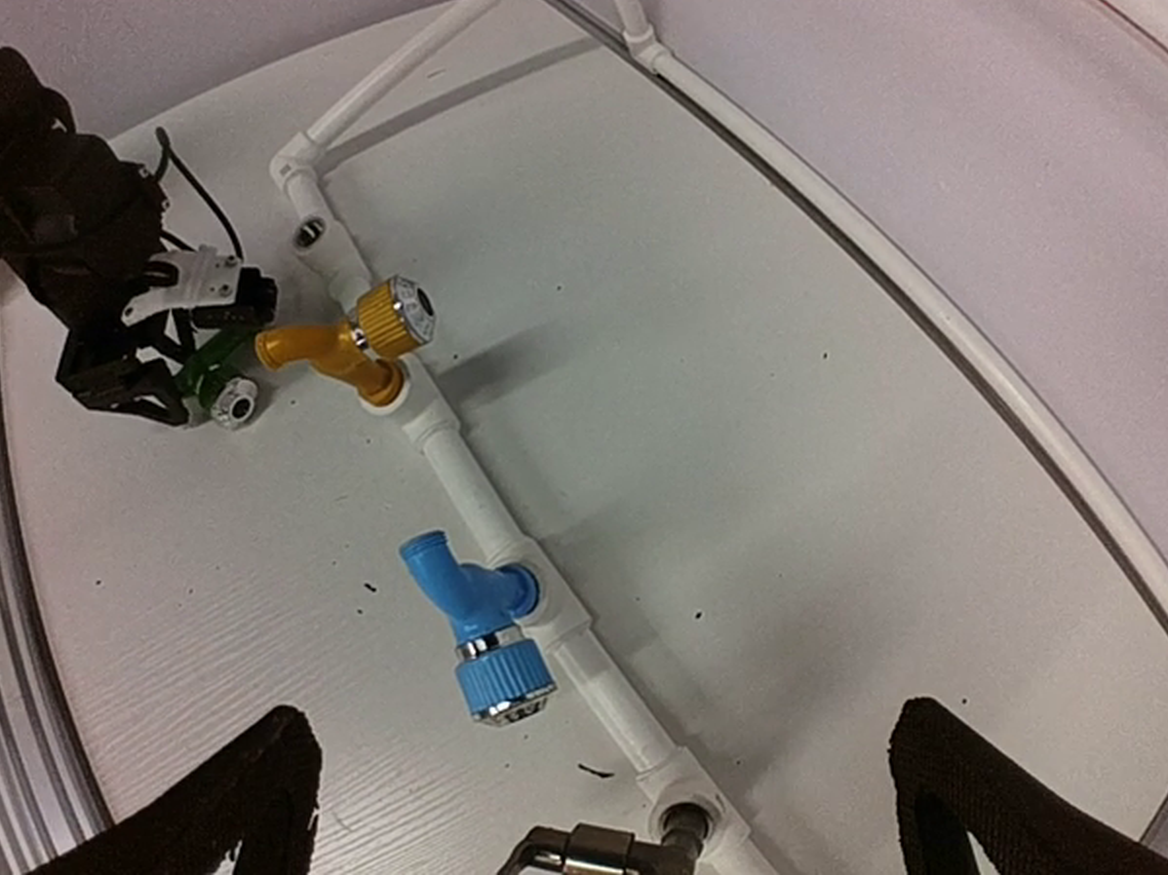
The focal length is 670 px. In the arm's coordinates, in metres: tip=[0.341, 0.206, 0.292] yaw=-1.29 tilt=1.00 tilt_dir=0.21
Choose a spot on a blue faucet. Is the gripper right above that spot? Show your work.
Blue faucet: at (500, 671)
Where the gripper would land: (552, 759)
Offset right in the picture: about -0.025 m
Offset up in the picture: about 0.034 m
Picture right, in the arm's axes = (cos(yaw), sin(yaw)) = (cos(-1.29), sin(-1.29)) = (0.277, -0.961)
Picture up, in the arm's axes = (-sin(yaw), cos(yaw)) = (0.961, 0.277)
Move = offset right * picture right + offset up * picture up = -0.025 * (0.277, -0.961) + 0.034 * (0.961, 0.277) = (0.026, 0.033) m
Goal = tip + move = (0.341, 0.206) + (0.026, 0.033) = (0.367, 0.239) m
Length of the move = sqrt(0.026^2 + 0.033^2) = 0.042 m
Lined up (within 0.02 m)? 0.042 >= 0.02, so no
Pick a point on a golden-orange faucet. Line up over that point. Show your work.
Golden-orange faucet: at (392, 324)
Where the gripper would land: (552, 759)
Offset right in the picture: about -0.088 m
Offset up in the picture: about 0.191 m
Picture right, in the arm's axes = (cos(yaw), sin(yaw)) = (cos(-1.29), sin(-1.29)) = (0.277, -0.961)
Picture up, in the arm's axes = (-sin(yaw), cos(yaw)) = (0.961, 0.277)
Move = offset right * picture right + offset up * picture up = -0.088 * (0.277, -0.961) + 0.191 * (0.961, 0.277) = (0.159, 0.137) m
Goal = tip + move = (0.341, 0.206) + (0.159, 0.137) = (0.500, 0.343) m
Length of the move = sqrt(0.159^2 + 0.137^2) = 0.210 m
Lined up before the move (within 0.02 m)? 0.210 >= 0.02, so no
